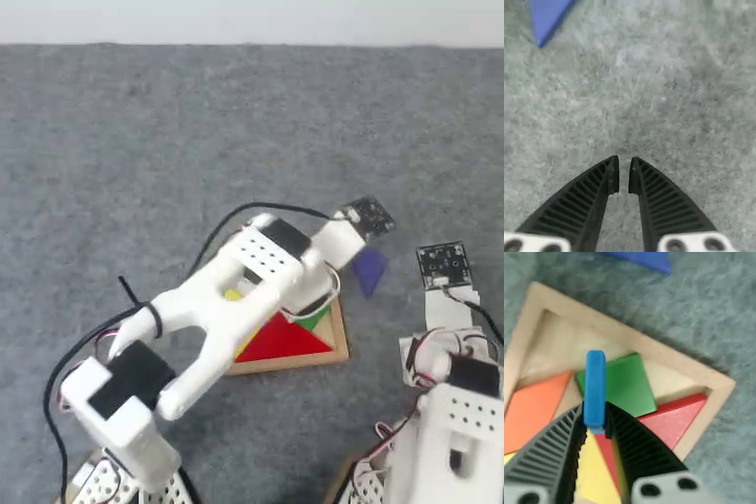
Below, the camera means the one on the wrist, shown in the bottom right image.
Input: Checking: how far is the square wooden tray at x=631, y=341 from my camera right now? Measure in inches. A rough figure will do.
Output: approx. 4 inches
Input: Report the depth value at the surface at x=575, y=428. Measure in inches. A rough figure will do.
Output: approx. 4 inches
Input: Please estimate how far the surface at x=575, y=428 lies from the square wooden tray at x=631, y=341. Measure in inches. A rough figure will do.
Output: approx. 2 inches
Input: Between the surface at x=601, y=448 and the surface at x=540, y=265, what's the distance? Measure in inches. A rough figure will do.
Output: approx. 4 inches
